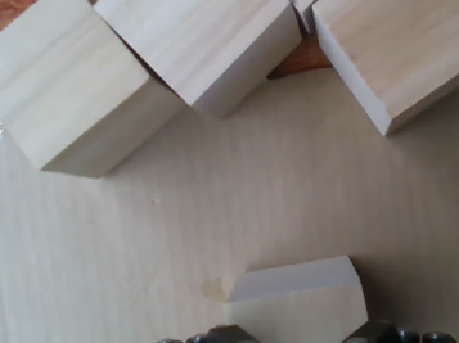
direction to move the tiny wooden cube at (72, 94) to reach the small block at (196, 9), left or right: right
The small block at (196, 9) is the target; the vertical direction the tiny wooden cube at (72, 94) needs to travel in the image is up.
